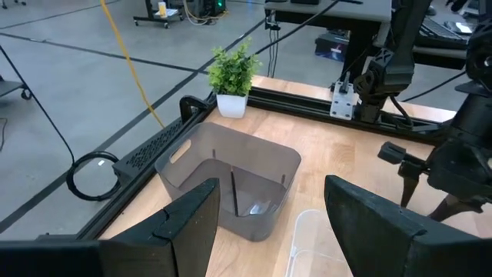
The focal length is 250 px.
<question>For alignment with the dark grey tray seen at (x=230, y=181), what lateral step should the arm take? I need it in centimeters. Count right as positive.</question>
<answer>-4.4</answer>
<question>I need the approach-axis distance from the fingertips to the dark grey tray seen at (x=230, y=181). I need it in centimeters.</question>
<answer>30.4</answer>
